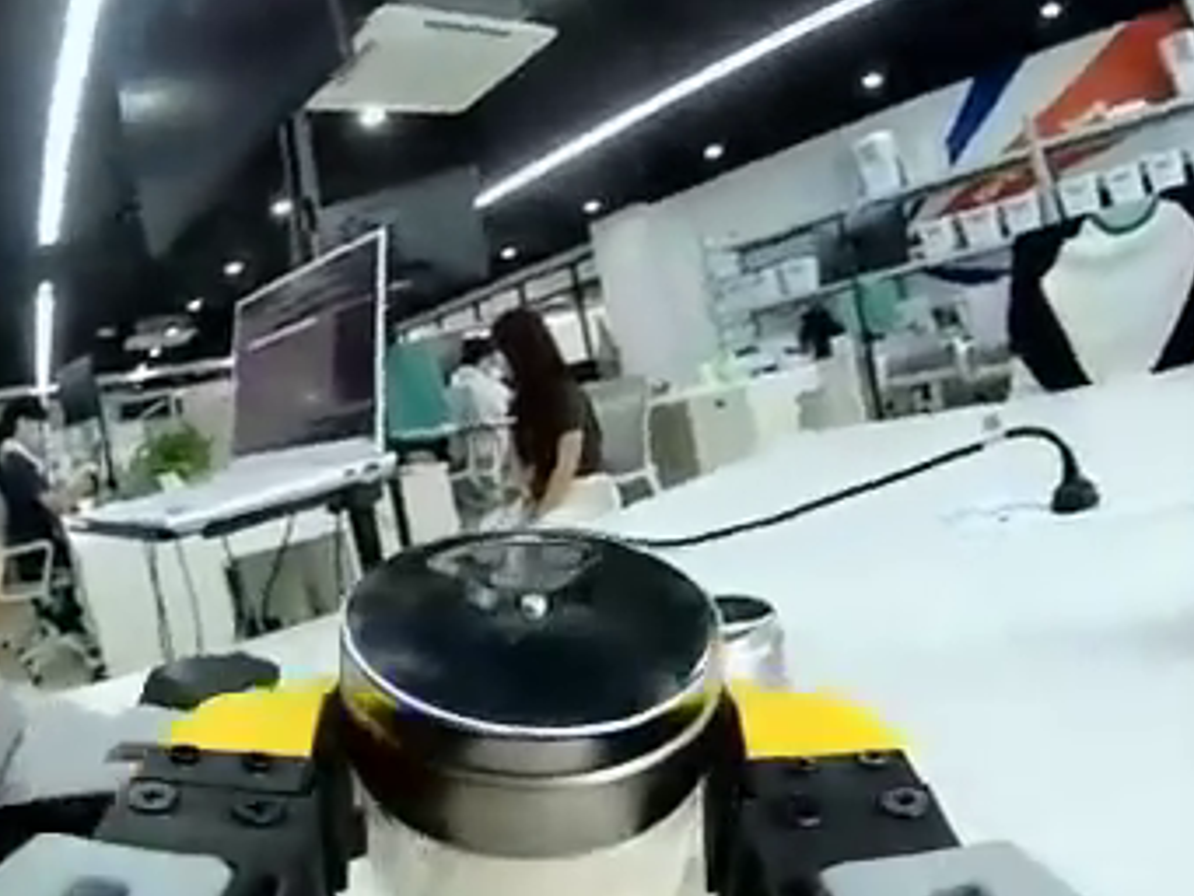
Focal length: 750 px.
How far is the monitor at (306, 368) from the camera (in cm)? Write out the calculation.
Physical span ≈ 22.1 cm
Edge pixels: (304, 445), (311, 263)
Span in the image = √((311 − 304)² + (445 − 263)²) = 182 px
Depth = focal length × physical span / span in the image = 750 × 22.1 / 182 = 91.1 cm
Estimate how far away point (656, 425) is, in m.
3.646
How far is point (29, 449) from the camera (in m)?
3.091
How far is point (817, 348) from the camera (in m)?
5.247
